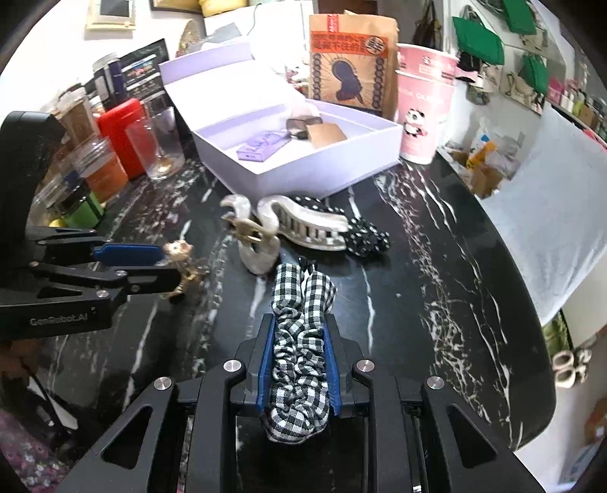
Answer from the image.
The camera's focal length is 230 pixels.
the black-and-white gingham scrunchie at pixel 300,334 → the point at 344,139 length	24.2 centimeters.
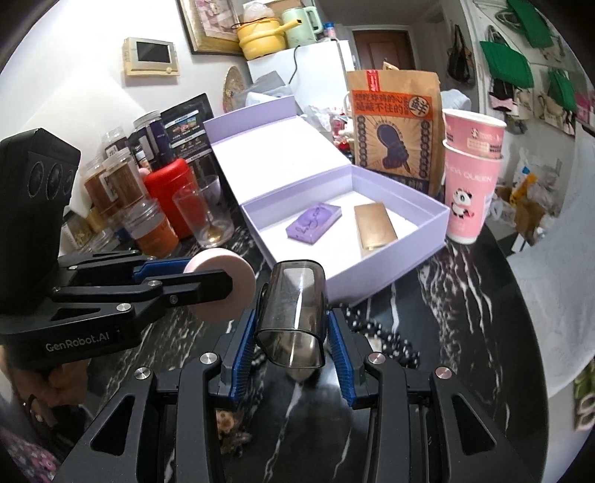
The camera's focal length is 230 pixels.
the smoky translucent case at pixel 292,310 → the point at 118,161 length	40.0 centimeters.
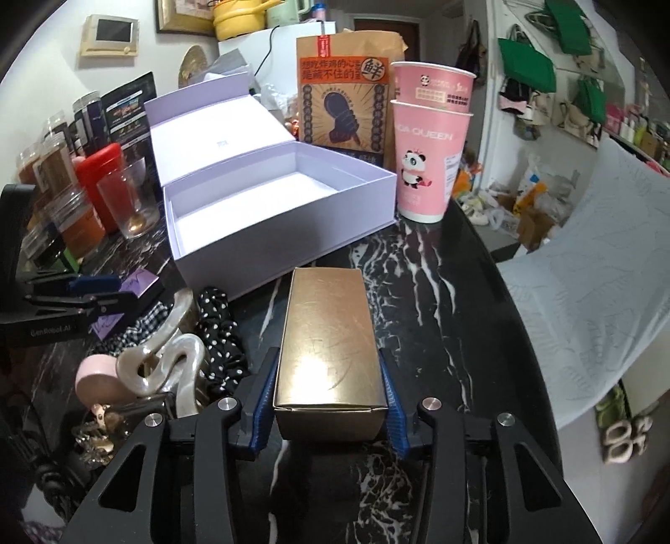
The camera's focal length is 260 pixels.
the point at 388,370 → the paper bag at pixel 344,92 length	34.6 centimeters.
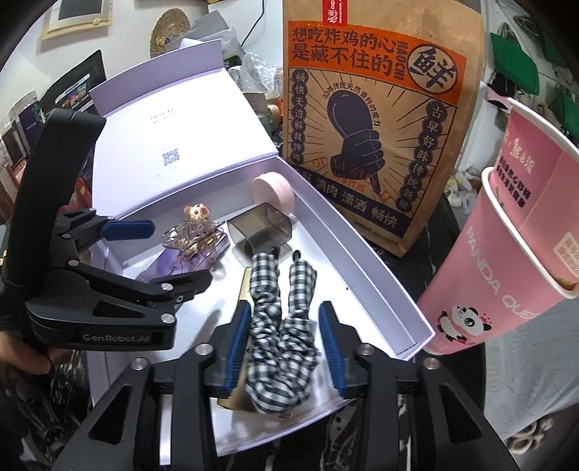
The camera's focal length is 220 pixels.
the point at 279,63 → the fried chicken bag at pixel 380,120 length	80.2 centimeters.
